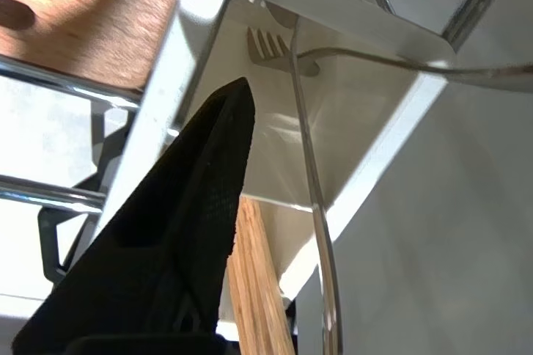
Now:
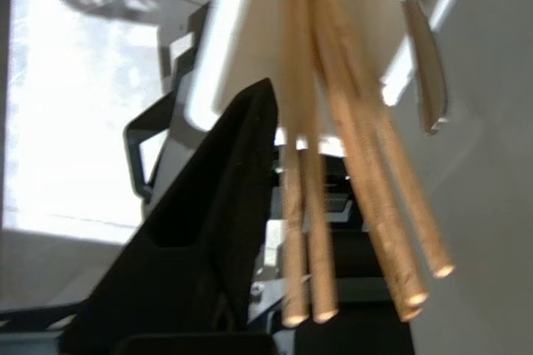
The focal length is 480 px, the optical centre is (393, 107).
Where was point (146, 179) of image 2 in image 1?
[61, 261]
